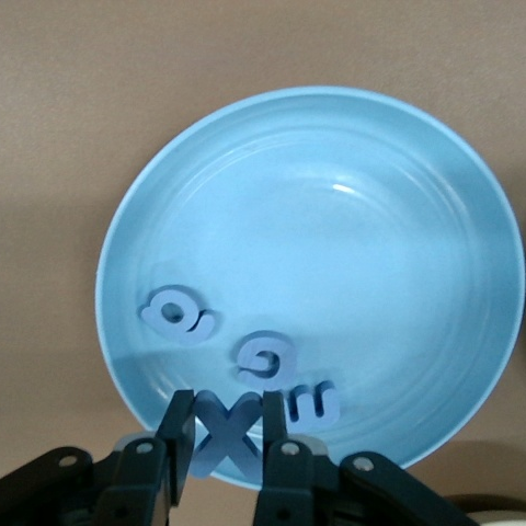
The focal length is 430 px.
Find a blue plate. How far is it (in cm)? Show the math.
Position in the image: (328, 218)
Edge pixels: (108, 233), (522, 306)
Span in pixels = √((522 − 108)² + (306 − 233)²) = 420 px
Physical span ≈ 19.1 cm
Depth = focal length × physical span ÷ span in pixels = 430 × 19.1 ÷ 420 = 19.6 cm
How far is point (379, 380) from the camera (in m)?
0.23
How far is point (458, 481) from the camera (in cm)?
25.5
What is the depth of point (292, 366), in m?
0.22
